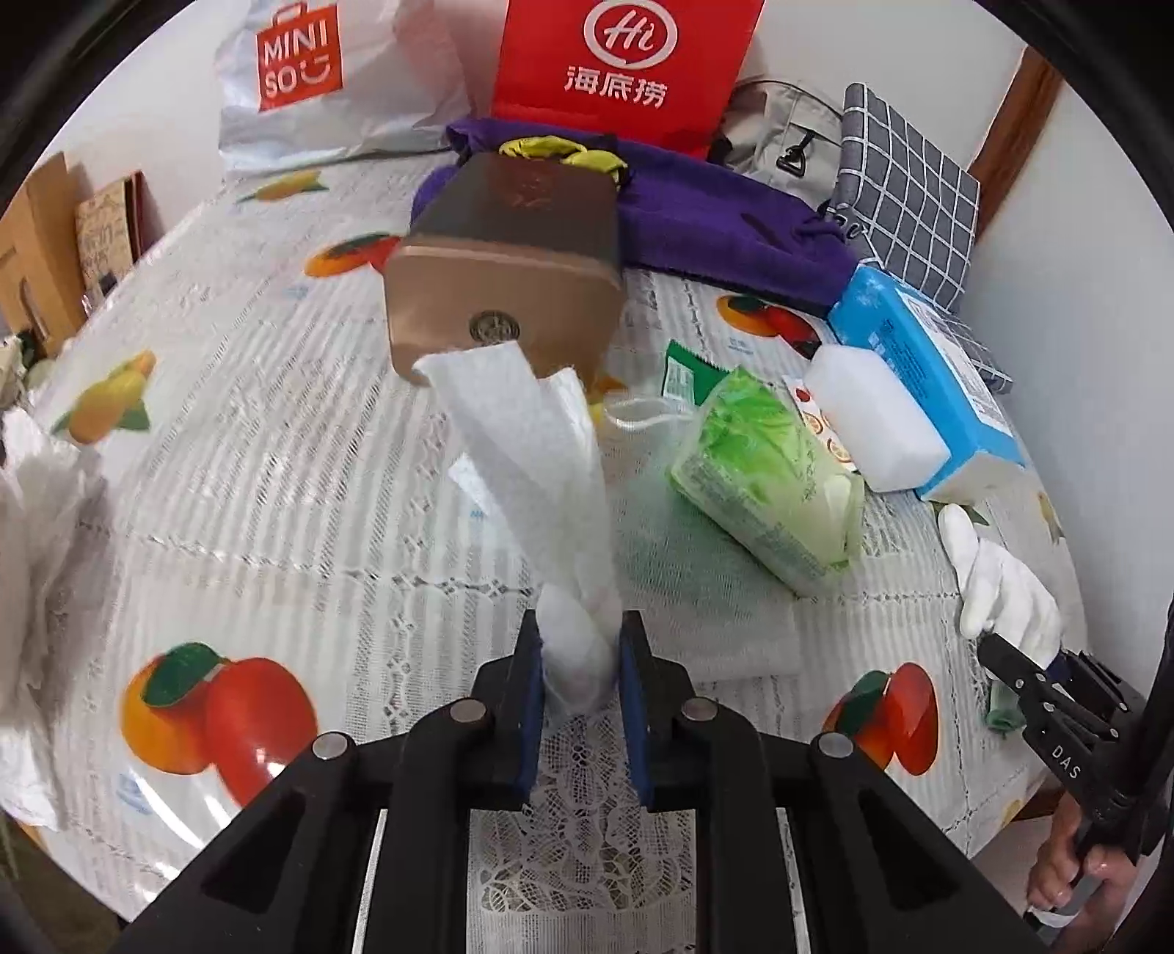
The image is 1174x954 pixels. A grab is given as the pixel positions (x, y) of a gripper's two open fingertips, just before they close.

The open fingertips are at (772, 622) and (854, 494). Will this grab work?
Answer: Yes

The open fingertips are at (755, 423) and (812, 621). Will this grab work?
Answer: Yes

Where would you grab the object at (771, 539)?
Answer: [[701, 395], [715, 570]]

